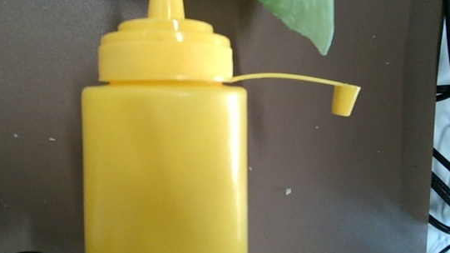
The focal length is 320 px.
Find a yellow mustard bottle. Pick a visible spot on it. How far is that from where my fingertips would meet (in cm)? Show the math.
Where the fingertips would meet: pixel (178, 244), depth ~ 16.4 cm
Yellow mustard bottle: pixel (165, 127), depth ~ 7.7 cm
Ahead = object depth - fingertip depth = 7.7 - 16.4 = -8.7 cm
Right of the fingertips ~ 0.3 cm
Down from the fingertips ~ -6.0 cm
Total distance = sqrt(ahead**2 + right**2 + down**2) = sqrt((-8.7)**2 + 0.3**2 + (-6.0)**2) = 10.6 cm
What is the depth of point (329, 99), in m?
0.21
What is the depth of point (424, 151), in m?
0.26
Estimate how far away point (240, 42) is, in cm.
17.5
